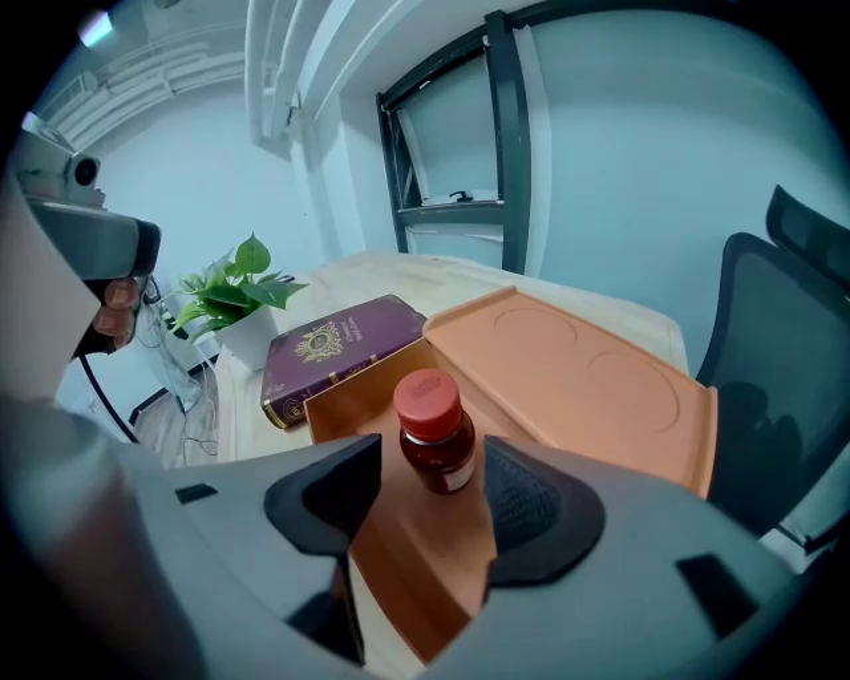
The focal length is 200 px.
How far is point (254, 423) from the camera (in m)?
0.199
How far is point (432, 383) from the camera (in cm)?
9.2
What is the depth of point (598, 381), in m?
0.123
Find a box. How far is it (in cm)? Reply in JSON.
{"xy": [332, 348], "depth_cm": 23.8}
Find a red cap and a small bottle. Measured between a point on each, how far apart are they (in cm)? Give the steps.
Red cap: at (426, 400), depth ≈ 8.5 cm
Small bottle: at (438, 433), depth ≈ 8.5 cm
Difference in the image plane ≈ 1.7 cm
Depth difference = 8.5 - 8.5 = 0.0 cm
Straight-line distance = sqrt(difference in the image plane^2 + depth difference^2) = sqrt(1.7^2 + 0.0^2) = 1.7 cm
